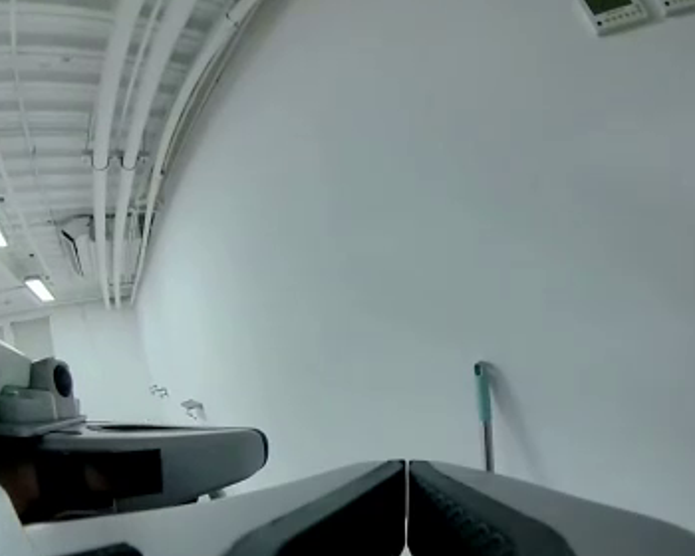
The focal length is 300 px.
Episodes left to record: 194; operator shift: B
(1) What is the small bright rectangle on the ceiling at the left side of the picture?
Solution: A ceiling light
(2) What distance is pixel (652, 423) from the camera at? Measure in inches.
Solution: 10.1
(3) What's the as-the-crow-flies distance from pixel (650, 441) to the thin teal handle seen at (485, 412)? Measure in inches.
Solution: 10.8
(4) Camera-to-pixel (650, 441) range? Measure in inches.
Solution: 10.0
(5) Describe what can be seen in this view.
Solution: A large, plain white wall fills most of the view, with a white ceiling carrying pipes and lights at the left. Dark-edged gripper fingers meet at the bottom, and a grey and black piece of equipment sits at the lower left. A pole with a coloured grip leans against the wall, and control panels are mounted high up on the right.
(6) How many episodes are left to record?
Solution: 194 episodes
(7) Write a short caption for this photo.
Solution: A gripper faces a blank white wall in a room with exposed ceiling pipes.
